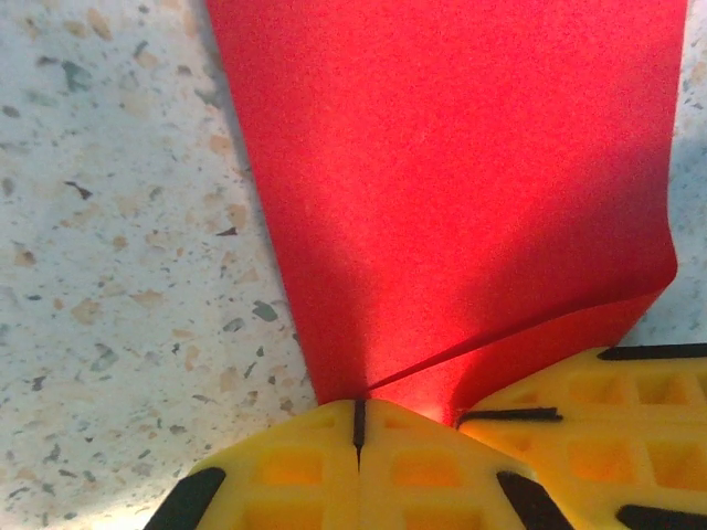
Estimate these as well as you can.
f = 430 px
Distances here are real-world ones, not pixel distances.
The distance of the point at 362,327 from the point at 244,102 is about 46 mm.
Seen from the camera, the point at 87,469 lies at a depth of 76 mm.
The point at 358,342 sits 86 mm from the camera.
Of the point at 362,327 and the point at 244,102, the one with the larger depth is the point at 362,327.
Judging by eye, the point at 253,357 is 80 mm from the camera.
